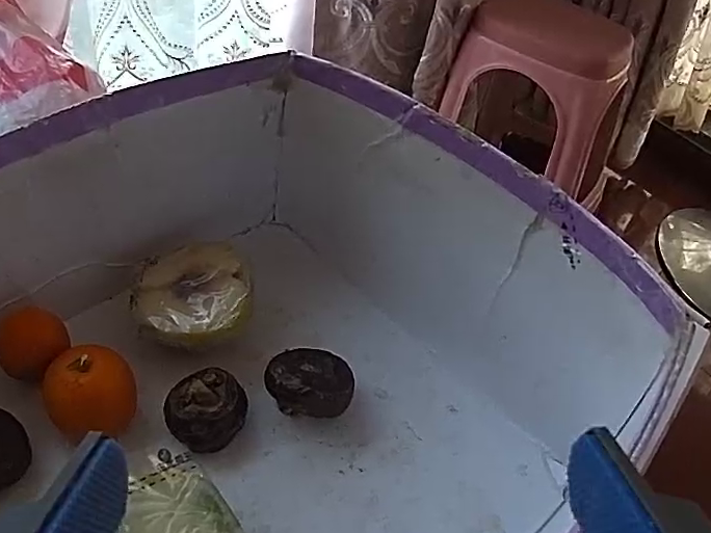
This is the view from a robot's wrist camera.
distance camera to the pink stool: 990 millimeters
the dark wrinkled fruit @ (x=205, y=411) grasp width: 38 millimeters
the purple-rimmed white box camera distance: 303 millimeters
